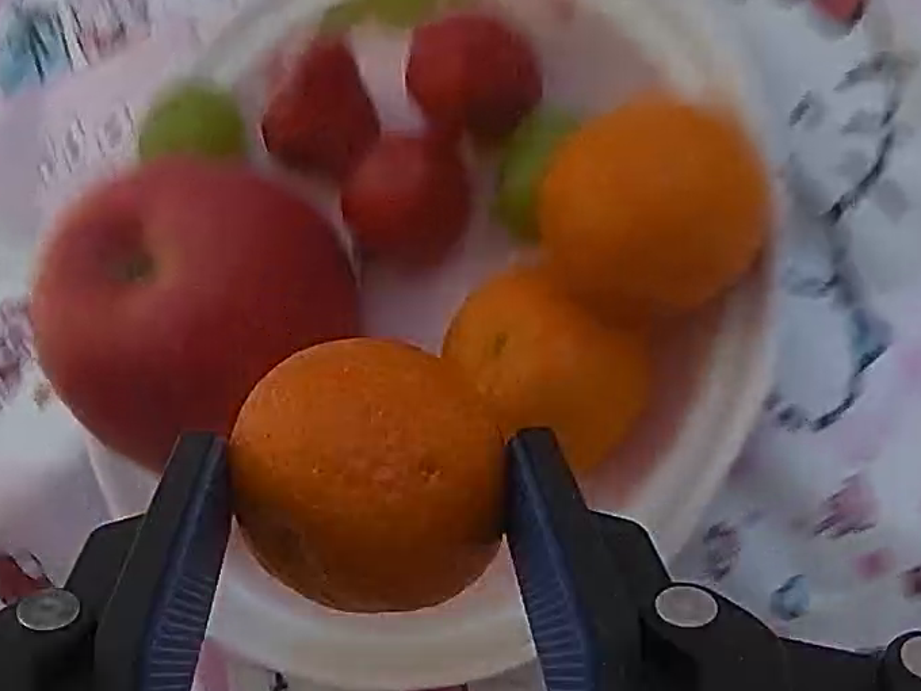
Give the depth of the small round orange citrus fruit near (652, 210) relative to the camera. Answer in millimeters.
Roughly 139 millimeters from the viewpoint.
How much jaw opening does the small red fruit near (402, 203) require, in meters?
About 0.031 meters across.
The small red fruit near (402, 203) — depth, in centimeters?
Somewhere near 20.0 centimeters.
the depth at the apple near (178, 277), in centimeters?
It's 17.7 centimeters away.
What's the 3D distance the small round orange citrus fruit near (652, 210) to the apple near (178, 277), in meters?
It's about 0.098 meters.
